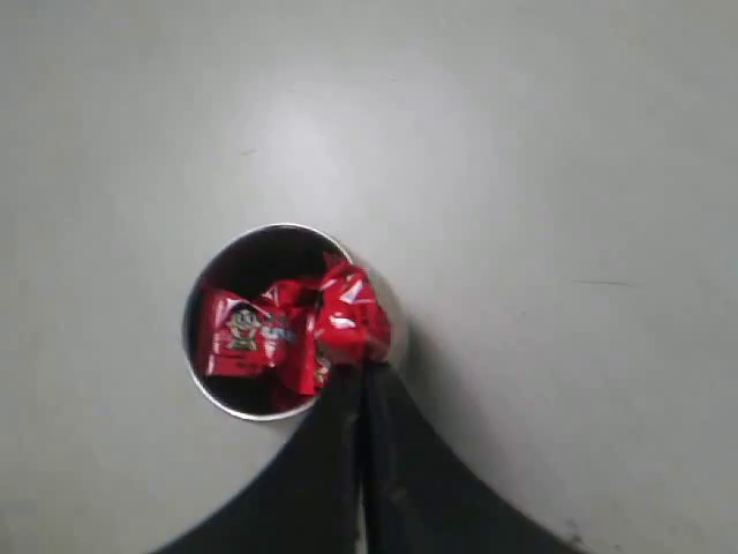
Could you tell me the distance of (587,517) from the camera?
0.212 meters

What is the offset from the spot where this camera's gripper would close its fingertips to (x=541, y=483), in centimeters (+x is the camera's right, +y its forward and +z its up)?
(6.8, 10.0, -5.6)

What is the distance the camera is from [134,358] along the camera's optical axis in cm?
29.0

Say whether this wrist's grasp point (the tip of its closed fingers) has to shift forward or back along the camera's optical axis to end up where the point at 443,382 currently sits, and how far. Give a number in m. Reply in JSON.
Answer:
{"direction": "forward", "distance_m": 0.122}

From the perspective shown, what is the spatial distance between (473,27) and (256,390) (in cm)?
21.6

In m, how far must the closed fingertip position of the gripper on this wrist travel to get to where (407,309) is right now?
0.139

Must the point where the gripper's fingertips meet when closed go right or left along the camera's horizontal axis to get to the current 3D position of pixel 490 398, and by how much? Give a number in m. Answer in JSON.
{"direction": "right", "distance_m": 0.052}

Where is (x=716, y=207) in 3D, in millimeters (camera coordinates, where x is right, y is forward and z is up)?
(144, 235, 19)

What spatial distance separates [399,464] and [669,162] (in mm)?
221

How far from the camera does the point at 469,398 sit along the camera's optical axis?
23.8 centimetres

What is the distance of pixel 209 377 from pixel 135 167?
0.611ft

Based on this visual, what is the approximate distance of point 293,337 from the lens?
0.199m

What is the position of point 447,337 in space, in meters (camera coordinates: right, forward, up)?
(0.036, 0.249, -0.037)

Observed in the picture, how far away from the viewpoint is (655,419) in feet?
0.711

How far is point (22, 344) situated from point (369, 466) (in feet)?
0.950

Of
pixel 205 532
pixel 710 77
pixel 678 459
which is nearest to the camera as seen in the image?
pixel 205 532

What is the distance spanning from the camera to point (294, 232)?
200 mm

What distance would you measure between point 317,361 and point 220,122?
186 millimetres

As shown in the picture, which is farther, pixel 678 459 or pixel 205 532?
pixel 678 459

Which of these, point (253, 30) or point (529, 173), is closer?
point (529, 173)

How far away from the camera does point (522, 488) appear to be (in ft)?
0.726

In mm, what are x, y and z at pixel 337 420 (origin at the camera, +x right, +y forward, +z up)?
(-5, 91, -27)

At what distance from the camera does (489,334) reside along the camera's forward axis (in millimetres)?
244

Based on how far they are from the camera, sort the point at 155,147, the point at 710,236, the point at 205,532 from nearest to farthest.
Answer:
the point at 205,532 → the point at 710,236 → the point at 155,147

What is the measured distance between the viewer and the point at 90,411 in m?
0.287

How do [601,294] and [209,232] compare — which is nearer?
[601,294]

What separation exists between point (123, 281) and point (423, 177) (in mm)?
170
